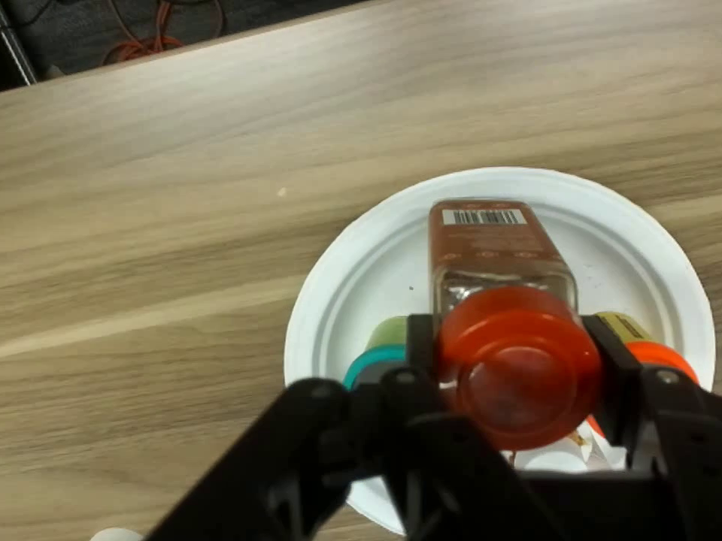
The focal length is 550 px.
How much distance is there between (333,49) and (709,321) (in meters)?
0.223

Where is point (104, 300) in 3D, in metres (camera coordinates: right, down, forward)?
(-0.137, 0.016, 0.308)

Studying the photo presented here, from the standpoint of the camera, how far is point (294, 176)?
277 mm

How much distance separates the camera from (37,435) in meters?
0.339

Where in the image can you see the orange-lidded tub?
(654, 353)

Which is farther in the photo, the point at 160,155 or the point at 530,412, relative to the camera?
the point at 160,155

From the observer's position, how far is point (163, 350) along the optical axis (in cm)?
31.4

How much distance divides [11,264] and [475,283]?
26.4 centimetres

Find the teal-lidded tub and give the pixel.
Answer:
(376, 353)

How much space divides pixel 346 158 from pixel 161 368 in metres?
0.158

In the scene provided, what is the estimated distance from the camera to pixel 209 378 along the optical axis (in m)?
0.317

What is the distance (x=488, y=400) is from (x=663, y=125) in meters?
0.187

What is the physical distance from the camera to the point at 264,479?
3.67 inches

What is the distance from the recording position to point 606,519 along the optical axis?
0.083 m

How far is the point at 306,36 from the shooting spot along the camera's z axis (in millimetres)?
256

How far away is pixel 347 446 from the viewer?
0.115m

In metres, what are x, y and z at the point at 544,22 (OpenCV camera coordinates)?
(0.083, -0.112, 0.244)

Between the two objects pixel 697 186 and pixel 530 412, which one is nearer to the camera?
pixel 530 412

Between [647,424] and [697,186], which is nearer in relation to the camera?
[647,424]
